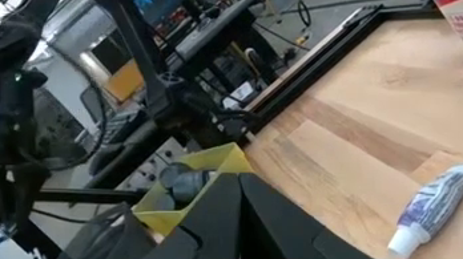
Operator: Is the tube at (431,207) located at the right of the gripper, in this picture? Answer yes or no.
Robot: yes
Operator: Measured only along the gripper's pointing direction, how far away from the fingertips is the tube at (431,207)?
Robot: 0.183 meters
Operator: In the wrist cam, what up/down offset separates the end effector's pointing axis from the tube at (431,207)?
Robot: down by 0.122 meters
